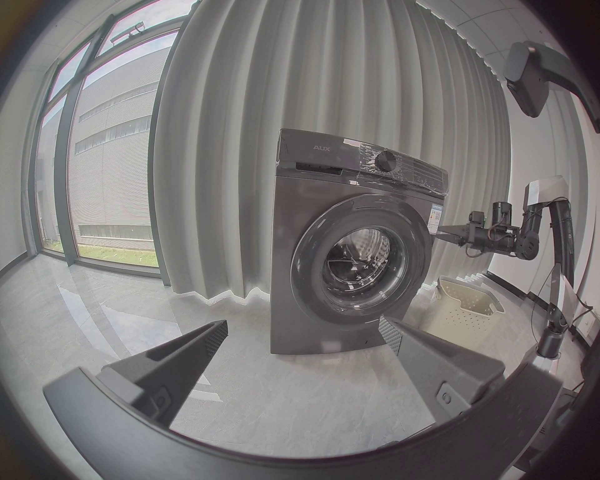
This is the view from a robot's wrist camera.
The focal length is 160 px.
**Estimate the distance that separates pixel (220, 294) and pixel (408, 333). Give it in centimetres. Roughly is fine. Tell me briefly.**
Taking depth into account, pixel (220, 294) and pixel (408, 333) are 108 centimetres apart.

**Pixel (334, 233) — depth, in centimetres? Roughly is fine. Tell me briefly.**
The z-distance from the camera to pixel (334, 233) is 45 centimetres.

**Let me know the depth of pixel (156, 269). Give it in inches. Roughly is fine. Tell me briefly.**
In this image, the depth of pixel (156, 269) is roughly 40 inches.

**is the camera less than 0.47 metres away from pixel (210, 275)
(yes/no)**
No.

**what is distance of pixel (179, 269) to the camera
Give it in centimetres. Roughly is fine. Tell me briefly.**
Pixel (179, 269) appears at a camera distance of 83 centimetres.

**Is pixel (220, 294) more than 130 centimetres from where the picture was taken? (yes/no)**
No.

